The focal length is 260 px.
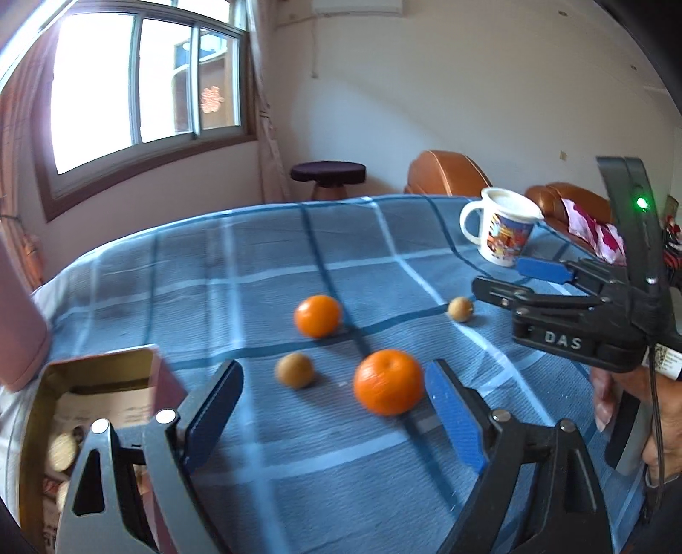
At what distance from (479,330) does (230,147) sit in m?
1.97

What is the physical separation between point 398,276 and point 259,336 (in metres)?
0.17

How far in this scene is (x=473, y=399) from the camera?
0.264ft

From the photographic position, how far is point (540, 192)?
5.418ft

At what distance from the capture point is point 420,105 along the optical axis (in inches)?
68.56

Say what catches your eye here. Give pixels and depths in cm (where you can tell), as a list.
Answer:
- open pink box (98,383)
- blue checked cloth (264,273): 28.5 cm

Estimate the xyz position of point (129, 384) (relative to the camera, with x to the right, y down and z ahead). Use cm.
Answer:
(-17.5, 8.0, 16.2)

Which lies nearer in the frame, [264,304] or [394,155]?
[264,304]

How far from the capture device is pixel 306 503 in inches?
4.45

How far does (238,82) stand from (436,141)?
1768mm

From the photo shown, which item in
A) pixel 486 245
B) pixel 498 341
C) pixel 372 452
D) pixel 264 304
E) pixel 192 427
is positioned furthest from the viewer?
pixel 486 245

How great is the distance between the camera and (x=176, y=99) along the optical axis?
1.05 meters

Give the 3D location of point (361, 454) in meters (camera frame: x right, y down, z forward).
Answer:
(0.018, 0.103, 0.140)

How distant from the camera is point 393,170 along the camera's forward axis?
2154 millimetres

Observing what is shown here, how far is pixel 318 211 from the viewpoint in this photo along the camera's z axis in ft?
1.11

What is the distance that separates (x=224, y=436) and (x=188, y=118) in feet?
6.01

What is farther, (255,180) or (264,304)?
(255,180)

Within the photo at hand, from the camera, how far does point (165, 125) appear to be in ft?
3.46
